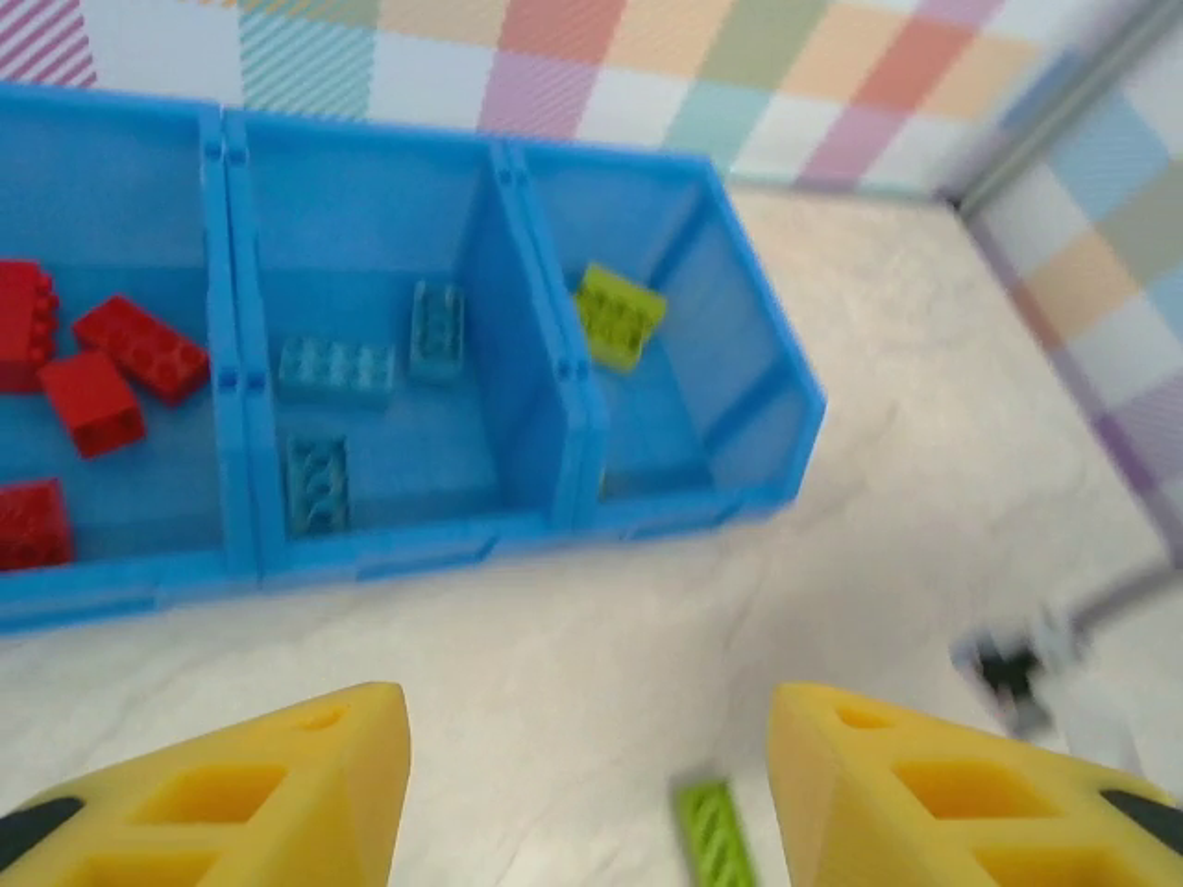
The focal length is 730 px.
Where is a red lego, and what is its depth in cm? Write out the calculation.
Position in the image: (145, 350)
Edge pixels: (127, 372), (161, 322)
Size in pixels = sqrt((161 - 127)^2 + (372 - 322)^2) = 60 px
True size ≈ 3.3 cm
Distance from the camera = focal length * true size / size in pixels = 730 * 3.3 / 60 = 40.1 cm
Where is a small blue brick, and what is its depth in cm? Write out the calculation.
Position in the image: (318, 370)
Edge pixels: (332, 404), (339, 343)
Size in pixels = sqrt((339 - 332)^2 + (404 - 343)^2) = 61 px
True size ≈ 3.6 cm
Distance from the camera = focal length * true size / size in pixels = 730 * 3.6 / 61 = 43.1 cm
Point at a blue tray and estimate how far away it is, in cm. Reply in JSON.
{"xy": [113, 189], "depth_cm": 38.3}
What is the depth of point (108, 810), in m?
0.06
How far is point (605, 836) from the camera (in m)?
0.37
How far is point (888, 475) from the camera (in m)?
0.57
